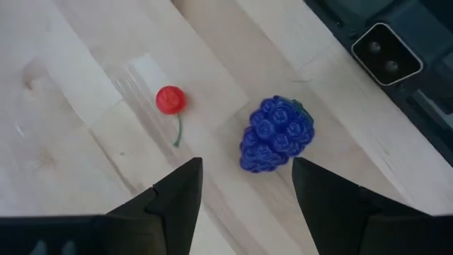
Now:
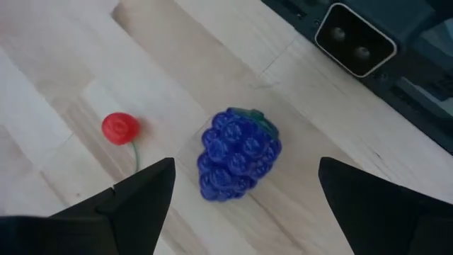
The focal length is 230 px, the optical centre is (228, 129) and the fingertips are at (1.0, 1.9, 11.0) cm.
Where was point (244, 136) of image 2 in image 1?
[288, 120]
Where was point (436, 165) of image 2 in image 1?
[432, 167]
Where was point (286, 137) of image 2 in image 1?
[316, 125]
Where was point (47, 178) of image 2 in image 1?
[94, 135]
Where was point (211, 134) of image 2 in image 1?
[258, 115]
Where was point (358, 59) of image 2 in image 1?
[386, 71]
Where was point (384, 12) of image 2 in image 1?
[418, 37]
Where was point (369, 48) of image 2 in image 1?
[399, 63]
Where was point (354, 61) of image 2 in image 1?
[382, 72]
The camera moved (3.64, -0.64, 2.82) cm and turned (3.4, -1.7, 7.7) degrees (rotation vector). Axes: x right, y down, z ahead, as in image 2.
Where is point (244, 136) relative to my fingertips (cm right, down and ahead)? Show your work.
Same point in image 1: (288, 120)
Lens distortion: small
Without the rotation = (288, 120) rotated by (-3.4, 1.7, -7.7) degrees = (294, 125)
Shift in x = 294 - 244 = 50 px
Pixels from centre = 294 - 228 = 66 px
Depth = (focal length * move right - pixels from centre * move ahead) / shift = (230 * 3.64 - 66 * 2.82) / 50 = (837.2 - 186.12) / 50 = 651.08 / 50 = 13.0 cm
Right of the camera = (x - centre x) * depth / focal length = (244 - 228) * 13.0 / 230 = 0.9 cm
Down from the camera = (y - centre y) * depth / focal length = (136 - 129) * 13.0 / 230 = 0.4 cm
Offset = (right, down, depth) - fingertips = (0.9, 0.4, 13.0) - (1.0, 1.9, 11.0) = (-0.1, -1.5, 2.0) cm
Between the fingers? no
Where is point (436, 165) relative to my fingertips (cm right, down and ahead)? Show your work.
Same point in image 1: (432, 167)
Lens distortion: small
Without the rotation = (432, 167) rotated by (-3.4, 1.7, -7.7) degrees = (451, 153)
Shift in x = 451 - 436 = 15 px
Pixels from centre = 451 - 228 = 223 px
Depth = (focal length * move right - pixels from centre * move ahead) / shift = (230 * 3.64 - 223 * 2.82) / 15 = (837.2 - 628.86) / 15 = 208.34 / 15 = 13.9 cm
Right of the camera ~ 12.8 cm
Down from the camera ~ 2.2 cm
Offset = (right, down, depth) - fingertips = (12.8, 2.2, 13.9) - (1.0, 1.9, 11.0) = (11.8, 0.3, 2.9) cm
Between the fingers? no
